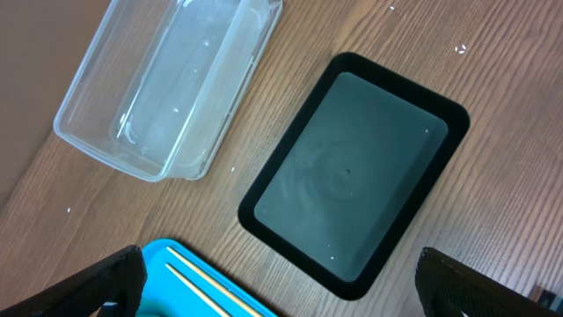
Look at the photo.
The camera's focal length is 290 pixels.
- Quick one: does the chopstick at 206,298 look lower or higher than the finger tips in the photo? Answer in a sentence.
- The chopstick at 206,298 is lower in the photo.
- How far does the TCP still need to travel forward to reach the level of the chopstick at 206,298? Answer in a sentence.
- In the gripper's forward direction, the gap from the tips to the chopstick at 206,298 measures 8.2 in.
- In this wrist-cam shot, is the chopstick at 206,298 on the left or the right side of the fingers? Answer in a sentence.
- Measured against the claw, the chopstick at 206,298 lies left.
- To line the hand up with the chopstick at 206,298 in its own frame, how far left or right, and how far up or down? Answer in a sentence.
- The alignment correction needed for the chopstick at 206,298 in gripper coordinates is 4.1 in left and 10.8 in down.
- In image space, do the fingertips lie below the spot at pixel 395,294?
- No.
